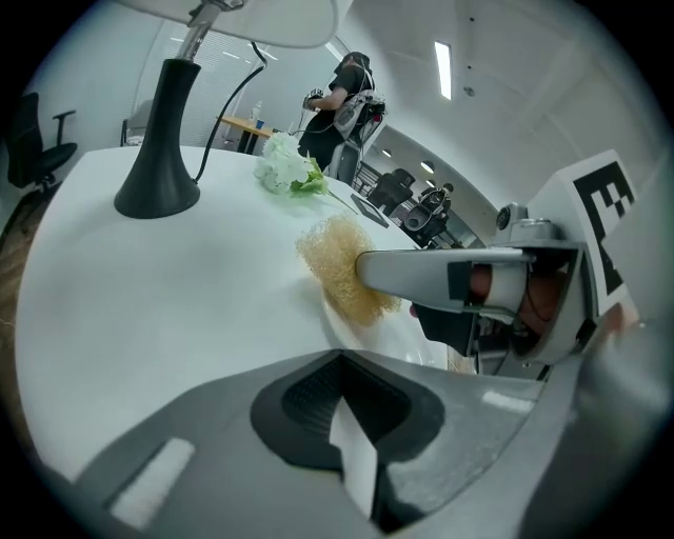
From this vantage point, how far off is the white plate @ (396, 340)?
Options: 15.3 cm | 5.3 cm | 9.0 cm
15.3 cm
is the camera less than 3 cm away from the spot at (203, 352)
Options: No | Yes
No
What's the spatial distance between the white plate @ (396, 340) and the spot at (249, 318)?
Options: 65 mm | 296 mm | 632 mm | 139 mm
139 mm
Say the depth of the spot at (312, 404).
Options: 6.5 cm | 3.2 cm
6.5 cm
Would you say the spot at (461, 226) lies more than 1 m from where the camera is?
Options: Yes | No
Yes
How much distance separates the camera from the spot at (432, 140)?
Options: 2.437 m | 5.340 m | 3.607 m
2.437 m
